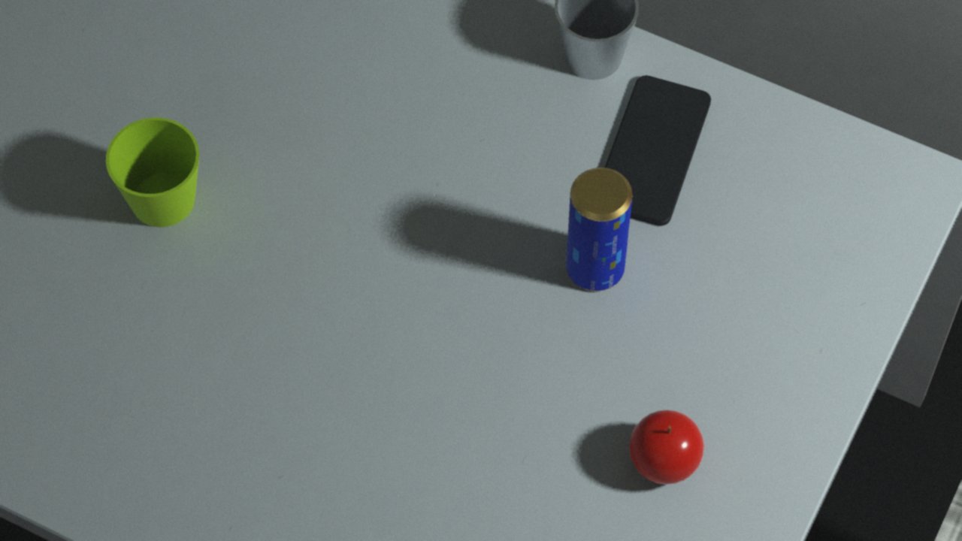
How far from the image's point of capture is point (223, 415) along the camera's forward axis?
204.0cm

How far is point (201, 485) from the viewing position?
2.009m

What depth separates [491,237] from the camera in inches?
83.70

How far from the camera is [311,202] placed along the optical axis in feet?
7.035

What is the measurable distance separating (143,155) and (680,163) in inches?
19.34

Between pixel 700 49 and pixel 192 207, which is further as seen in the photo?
pixel 700 49

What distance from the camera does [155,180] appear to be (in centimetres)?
215.1

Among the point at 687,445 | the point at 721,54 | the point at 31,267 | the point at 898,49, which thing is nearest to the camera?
the point at 687,445

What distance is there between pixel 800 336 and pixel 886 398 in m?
1.029

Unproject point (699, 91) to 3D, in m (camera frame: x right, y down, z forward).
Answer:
(0.205, -0.168, 2.191)

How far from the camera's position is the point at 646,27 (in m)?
2.644

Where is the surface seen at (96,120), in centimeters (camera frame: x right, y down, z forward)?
(-36.0, -14.0, 218.8)

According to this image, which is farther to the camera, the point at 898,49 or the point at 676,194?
the point at 898,49

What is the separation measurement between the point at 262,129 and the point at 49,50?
225mm

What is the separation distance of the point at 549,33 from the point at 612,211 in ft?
1.017

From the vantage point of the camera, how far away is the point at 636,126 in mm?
2173

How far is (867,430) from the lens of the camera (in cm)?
304.6
